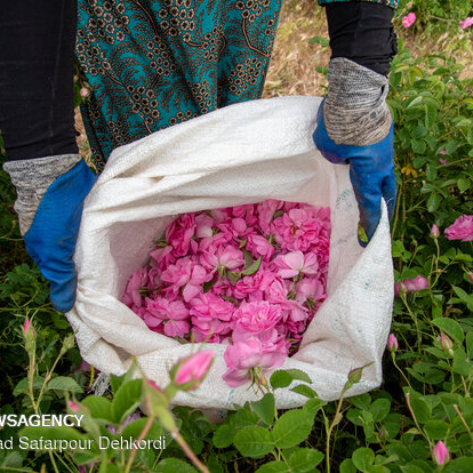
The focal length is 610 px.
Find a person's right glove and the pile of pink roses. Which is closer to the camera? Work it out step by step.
Person's right glove: at (359, 137), depth ≈ 70.4 cm
Pile of pink roses: at (237, 280), depth ≈ 88.0 cm
Depths: 70.4 < 88.0
Closer to the camera: person's right glove
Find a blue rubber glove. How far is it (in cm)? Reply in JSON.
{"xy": [59, 232], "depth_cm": 70.4}
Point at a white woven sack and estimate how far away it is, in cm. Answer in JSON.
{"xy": [219, 182], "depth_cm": 77.9}
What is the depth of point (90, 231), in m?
0.705
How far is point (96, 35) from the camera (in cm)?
80.2
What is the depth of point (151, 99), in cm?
87.3
